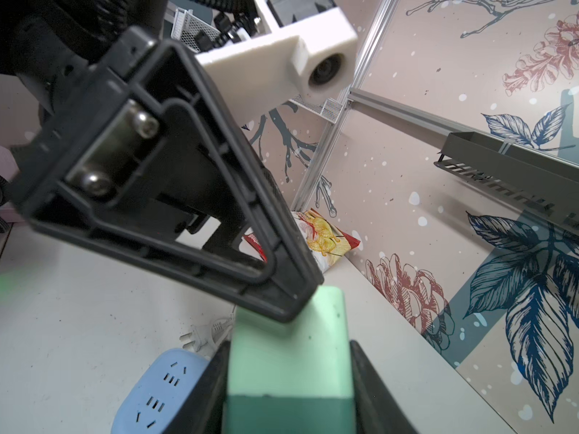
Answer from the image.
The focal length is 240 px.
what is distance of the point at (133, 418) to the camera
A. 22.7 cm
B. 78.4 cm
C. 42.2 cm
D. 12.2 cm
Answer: A
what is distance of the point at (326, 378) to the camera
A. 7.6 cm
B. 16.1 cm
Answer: A
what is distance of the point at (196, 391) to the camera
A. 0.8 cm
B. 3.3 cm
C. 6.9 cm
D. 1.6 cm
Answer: C
